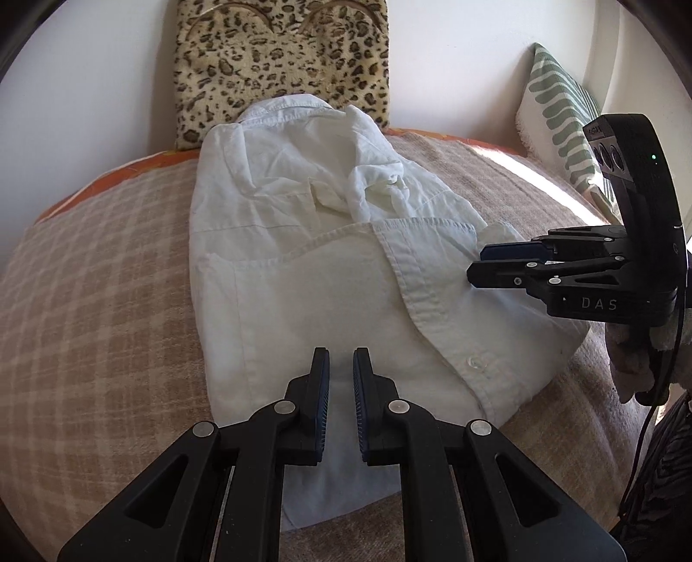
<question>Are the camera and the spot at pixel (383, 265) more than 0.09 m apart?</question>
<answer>yes</answer>
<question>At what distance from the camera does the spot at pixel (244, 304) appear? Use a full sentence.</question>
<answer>The spot at pixel (244, 304) is at a depth of 0.128 m.</answer>
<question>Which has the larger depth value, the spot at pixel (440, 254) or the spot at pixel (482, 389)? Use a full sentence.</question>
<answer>Of the spot at pixel (440, 254) and the spot at pixel (482, 389), the one sitting further away is the spot at pixel (440, 254).</answer>
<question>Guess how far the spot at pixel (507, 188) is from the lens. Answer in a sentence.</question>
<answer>The distance between the camera and the spot at pixel (507, 188) comes out to 0.330 m.</answer>
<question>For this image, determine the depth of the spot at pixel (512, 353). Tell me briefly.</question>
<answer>The depth of the spot at pixel (512, 353) is 0.124 m.</answer>
